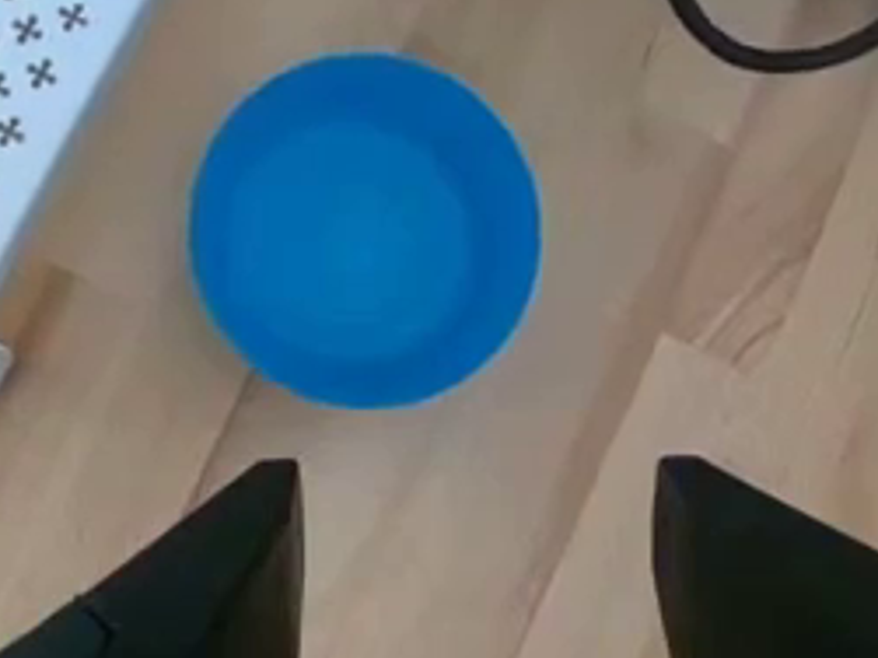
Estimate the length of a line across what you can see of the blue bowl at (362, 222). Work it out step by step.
Physical span ≈ 12.1 cm
Edge pixels: (239, 106), (489, 356)
Span in pixels = √((489 - 239)² + (356 - 106)²) = 354 px
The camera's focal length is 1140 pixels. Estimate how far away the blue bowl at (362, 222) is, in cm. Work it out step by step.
Distance = focal length · physical span / span in pixels = 1140 · 12.1 / 354 = 39.0 cm
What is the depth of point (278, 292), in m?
0.416
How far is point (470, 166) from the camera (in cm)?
41.4
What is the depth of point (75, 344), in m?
0.407
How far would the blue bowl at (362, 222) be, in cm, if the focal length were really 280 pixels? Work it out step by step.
Distance = focal length · physical span / span in pixels = 280 · 12.1 / 354 = 9.6 cm
